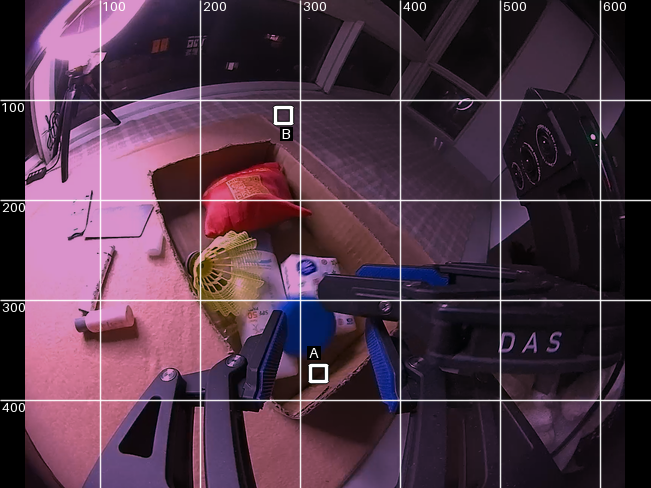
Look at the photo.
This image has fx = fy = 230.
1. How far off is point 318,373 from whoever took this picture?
212 mm
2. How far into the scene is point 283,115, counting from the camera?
515 mm
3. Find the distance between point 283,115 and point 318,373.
575 mm
